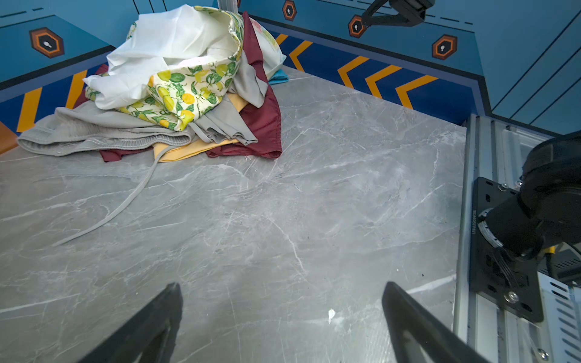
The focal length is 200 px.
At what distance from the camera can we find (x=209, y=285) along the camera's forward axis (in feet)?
0.809

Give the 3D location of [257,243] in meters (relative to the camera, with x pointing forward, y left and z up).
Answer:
(0.279, 0.036, -0.085)

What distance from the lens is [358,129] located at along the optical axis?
43.2 centimetres

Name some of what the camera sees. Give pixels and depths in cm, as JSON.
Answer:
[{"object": "grey drawstring", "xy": [126, 201], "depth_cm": 30.5}, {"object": "cloth", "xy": [278, 77], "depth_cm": 52.7}]

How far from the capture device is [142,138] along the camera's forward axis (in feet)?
1.188

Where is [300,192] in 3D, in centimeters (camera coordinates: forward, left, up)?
(33.2, -2.6, -2.2)

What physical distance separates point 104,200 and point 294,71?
508mm

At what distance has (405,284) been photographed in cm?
25.5

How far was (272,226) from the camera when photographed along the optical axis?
295 mm

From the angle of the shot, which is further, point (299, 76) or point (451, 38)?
point (299, 76)

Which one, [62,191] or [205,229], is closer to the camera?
[205,229]

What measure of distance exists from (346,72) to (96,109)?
58.8 centimetres

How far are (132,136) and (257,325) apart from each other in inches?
14.01

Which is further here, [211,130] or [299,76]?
[299,76]

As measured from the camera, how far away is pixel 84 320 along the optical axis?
8.73 inches

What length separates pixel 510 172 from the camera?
14.66 inches

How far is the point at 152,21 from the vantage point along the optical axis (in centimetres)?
37.1

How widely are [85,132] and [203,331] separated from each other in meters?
0.376
